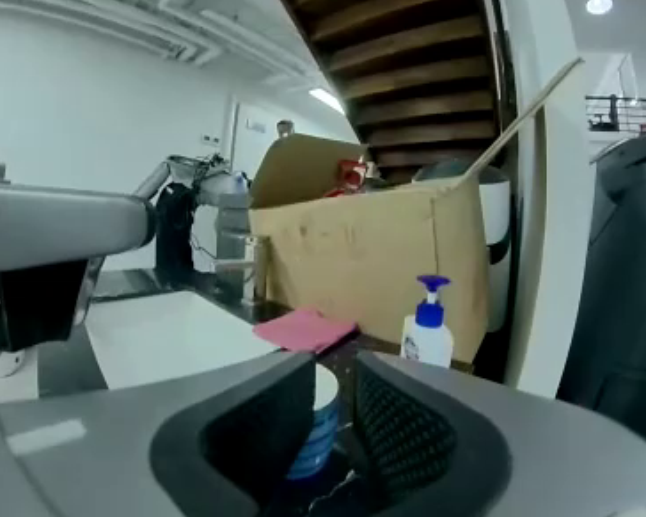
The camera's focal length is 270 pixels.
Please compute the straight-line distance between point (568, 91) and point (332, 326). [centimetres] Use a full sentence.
Measured point to point, point (568, 91) and point (332, 326) are 70.1 cm apart.
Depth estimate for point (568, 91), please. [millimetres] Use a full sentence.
Looking through the camera, point (568, 91) is about 368 mm away.
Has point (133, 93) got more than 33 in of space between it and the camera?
Yes
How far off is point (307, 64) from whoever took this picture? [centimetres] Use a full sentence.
The depth of point (307, 64) is 231.2 cm.
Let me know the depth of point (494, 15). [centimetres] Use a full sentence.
Point (494, 15) sits 114.8 cm from the camera.
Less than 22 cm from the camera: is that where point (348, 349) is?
No
